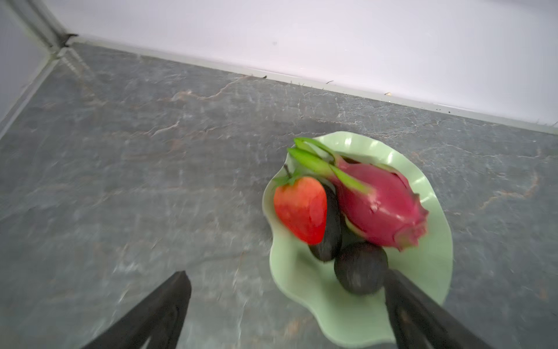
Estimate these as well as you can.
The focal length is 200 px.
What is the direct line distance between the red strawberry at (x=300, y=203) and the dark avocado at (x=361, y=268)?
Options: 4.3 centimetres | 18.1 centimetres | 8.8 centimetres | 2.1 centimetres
8.8 centimetres
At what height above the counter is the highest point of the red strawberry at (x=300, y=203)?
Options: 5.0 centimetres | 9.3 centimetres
9.3 centimetres
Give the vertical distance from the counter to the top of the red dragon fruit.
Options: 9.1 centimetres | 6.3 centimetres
9.1 centimetres
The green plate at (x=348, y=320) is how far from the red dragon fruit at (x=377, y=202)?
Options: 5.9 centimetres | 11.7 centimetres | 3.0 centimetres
11.7 centimetres
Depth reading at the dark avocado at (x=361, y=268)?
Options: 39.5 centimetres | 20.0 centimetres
20.0 centimetres
